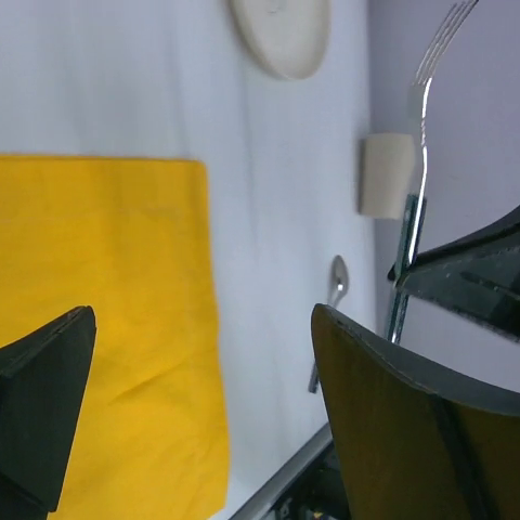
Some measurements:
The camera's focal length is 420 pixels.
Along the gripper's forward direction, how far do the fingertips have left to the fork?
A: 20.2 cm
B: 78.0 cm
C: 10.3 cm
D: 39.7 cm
C
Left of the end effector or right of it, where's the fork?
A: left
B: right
B
